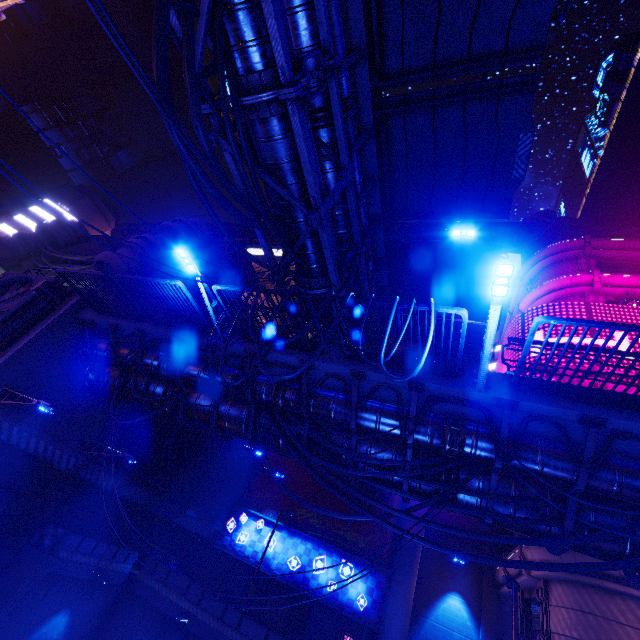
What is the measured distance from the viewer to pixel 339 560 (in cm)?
2167

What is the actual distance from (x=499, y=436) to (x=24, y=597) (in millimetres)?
19568

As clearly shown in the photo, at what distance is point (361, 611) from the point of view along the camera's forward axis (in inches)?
774

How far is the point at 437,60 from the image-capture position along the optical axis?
8.70m

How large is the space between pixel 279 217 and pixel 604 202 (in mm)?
68268

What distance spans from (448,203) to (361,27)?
5.79 metres

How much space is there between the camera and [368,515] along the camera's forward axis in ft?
25.6

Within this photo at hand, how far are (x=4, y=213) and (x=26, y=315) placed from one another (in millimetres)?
53264

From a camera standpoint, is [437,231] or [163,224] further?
[163,224]

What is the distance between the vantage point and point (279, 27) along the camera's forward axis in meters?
5.32

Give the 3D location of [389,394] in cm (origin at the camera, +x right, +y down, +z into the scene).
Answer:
(193, 207, 889)

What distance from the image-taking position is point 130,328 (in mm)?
12219

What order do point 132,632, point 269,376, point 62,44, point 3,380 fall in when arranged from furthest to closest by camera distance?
point 62,44 → point 132,632 → point 3,380 → point 269,376

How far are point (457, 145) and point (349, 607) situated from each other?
25489mm

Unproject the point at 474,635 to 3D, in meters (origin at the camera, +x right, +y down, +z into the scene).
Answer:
(10.83, 22.12, 22.44)

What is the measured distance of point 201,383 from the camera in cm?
1110

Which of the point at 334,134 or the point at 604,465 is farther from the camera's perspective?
the point at 334,134

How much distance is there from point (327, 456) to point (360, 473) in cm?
125

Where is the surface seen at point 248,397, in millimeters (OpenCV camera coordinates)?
(-2247, 2435, 10055)

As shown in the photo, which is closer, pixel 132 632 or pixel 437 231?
pixel 437 231

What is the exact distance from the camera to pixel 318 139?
882 centimetres

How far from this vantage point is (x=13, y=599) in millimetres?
12836

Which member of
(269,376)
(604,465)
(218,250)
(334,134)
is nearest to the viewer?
(269,376)
